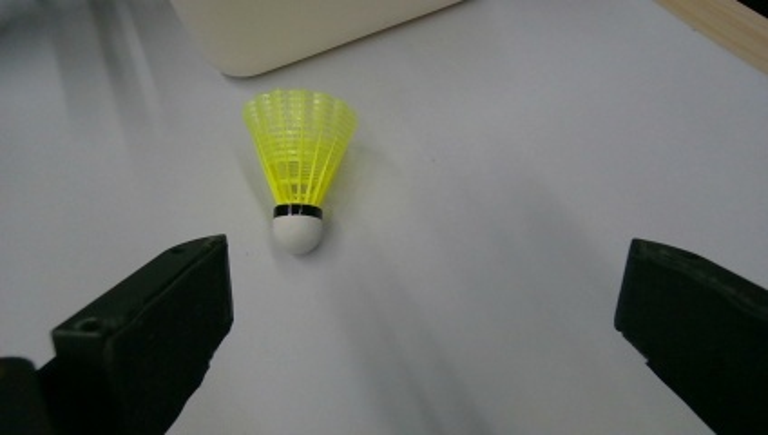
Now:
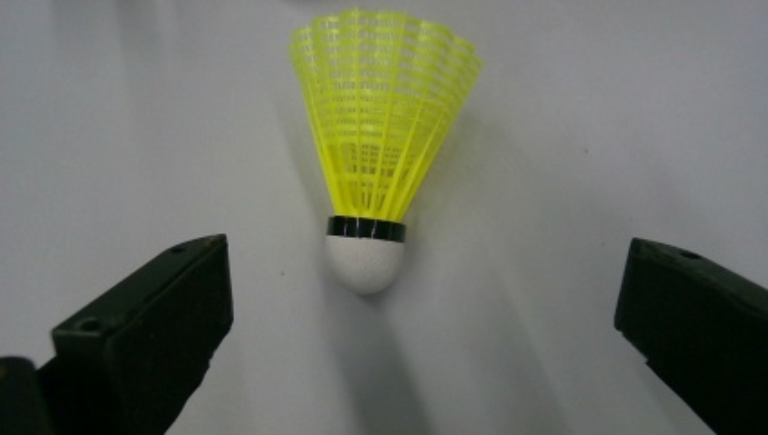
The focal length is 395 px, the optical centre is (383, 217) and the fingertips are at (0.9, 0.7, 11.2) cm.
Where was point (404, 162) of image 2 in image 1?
[315, 170]
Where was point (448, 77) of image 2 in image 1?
[334, 121]
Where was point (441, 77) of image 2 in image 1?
[329, 121]
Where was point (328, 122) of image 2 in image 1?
[268, 151]
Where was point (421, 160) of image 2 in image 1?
[325, 168]
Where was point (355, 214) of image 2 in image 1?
[288, 203]
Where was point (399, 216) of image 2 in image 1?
[316, 202]
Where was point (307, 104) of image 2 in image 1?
[255, 143]
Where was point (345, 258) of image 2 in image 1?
[284, 229]
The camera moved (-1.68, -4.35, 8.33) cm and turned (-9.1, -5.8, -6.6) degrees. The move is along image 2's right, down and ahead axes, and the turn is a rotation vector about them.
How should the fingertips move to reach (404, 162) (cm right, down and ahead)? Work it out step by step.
In image 1: (315, 170)
Lens distortion: small
Without the rotation = (315, 170) rotated by (9.1, 5.8, 6.6) degrees = (364, 100)
Shift in y = 100 - 162 = -62 px
Pixels from centre = 100 - 217 = -117 px
Depth = (focal length × move down - pixels from centre × move ahead) / shift = (395 × (-4.35) - (-117) × 8.33) / (-62) = (-1718.25 - (-974.61)) / (-62) = -743.64 / (-62) = 12.0 cm
Right of the camera = (x - centre x) × depth / focal length = (404 - 383) × 12.0 / 395 = 0.6 cm
Down from the camera = (y - centre y) × depth / focal length = (162 - 217) × 12.0 / 395 = -1.7 cm
Offset = (right, down, depth) - fingertips = (0.6, -1.7, 12.0) - (0.9, 0.7, 11.2) = (-0.3, -2.4, 0.8) cm
Between the fingers? no
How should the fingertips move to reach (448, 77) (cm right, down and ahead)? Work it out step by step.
In image 1: (334, 121)
Lens distortion: small
Without the rotation = (334, 121) rotated by (9.1, 5.8, 6.6) degrees = (388, 49)
Shift in x = 388 - 448 = -60 px
Pixels from centre = 388 - 383 = 5 px
Depth = (focal length × move right - pixels from centre × move ahead) / shift = (395 × (-1.68) - 5 × 8.33) / (-60) = (-663.6 - 41.65) / (-60) = -705.25 / (-60) = 11.8 cm
Right of the camera = (x - centre x) × depth / focal length = (448 - 383) × 11.8 / 395 = 1.9 cm
Down from the camera = (y - centre y) × depth / focal length = (77 - 217) × 11.8 / 395 = -4.2 cm
Offset = (right, down, depth) - fingertips = (1.9, -4.2, 11.8) - (0.9, 0.7, 11.2) = (1.0, -4.9, 0.6) cm
Between the fingers? no
